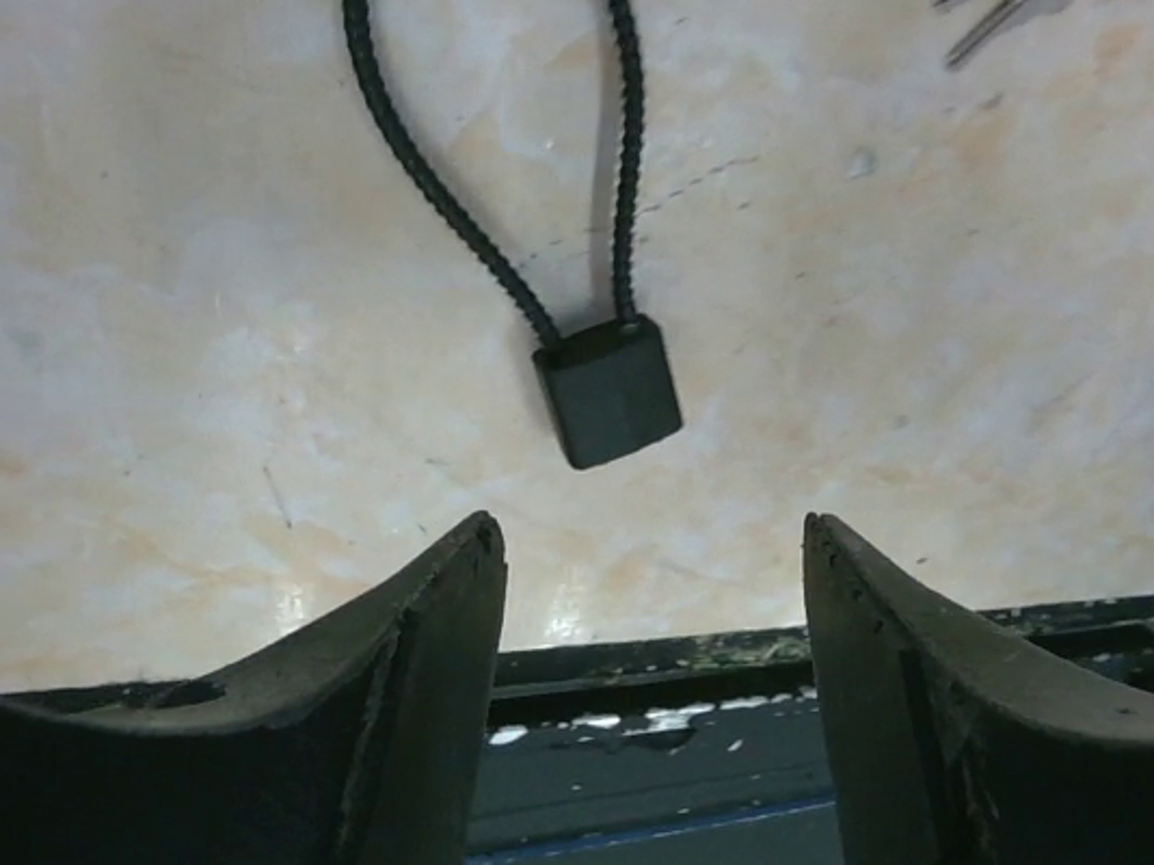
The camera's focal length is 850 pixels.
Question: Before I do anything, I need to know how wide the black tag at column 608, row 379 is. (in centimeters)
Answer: 3.2

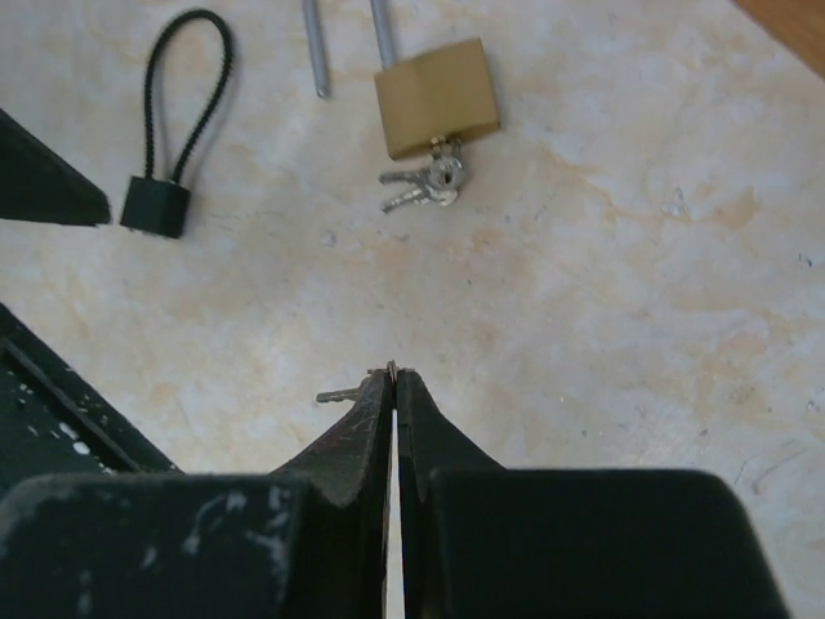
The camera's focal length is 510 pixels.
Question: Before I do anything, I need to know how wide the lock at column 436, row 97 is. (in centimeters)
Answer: 5.6

